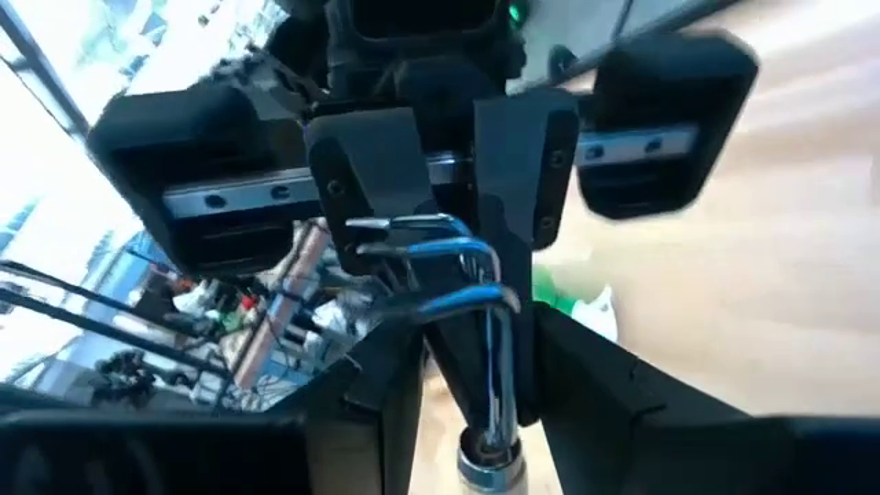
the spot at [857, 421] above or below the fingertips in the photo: below
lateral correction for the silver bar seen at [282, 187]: left
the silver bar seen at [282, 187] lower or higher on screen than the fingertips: higher
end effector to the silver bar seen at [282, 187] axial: 0.04 m
